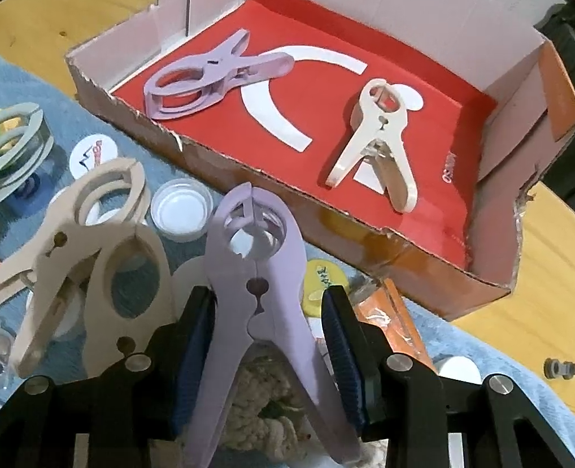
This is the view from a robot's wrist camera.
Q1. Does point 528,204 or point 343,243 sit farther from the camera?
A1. It's point 528,204.

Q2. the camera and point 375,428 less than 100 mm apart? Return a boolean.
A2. true

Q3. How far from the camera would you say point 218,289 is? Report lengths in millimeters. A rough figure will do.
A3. Estimated at 112 mm.

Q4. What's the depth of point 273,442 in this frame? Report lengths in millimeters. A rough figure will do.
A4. Close to 116 mm.

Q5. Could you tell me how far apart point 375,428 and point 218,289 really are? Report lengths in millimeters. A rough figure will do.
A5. 66 mm or so.

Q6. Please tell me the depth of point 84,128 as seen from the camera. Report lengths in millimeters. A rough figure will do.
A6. It's 188 mm away.

